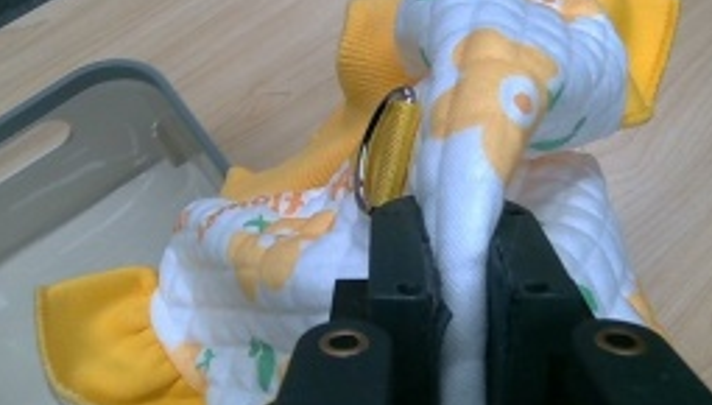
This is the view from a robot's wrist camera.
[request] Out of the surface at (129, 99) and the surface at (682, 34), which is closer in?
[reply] The surface at (129, 99)
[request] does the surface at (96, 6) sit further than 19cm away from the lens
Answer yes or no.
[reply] Yes
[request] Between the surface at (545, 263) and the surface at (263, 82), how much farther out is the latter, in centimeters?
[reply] Approx. 33.0cm
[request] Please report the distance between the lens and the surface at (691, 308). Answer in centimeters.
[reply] Approx. 32.1cm
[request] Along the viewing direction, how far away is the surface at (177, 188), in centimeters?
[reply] Approx. 38.1cm
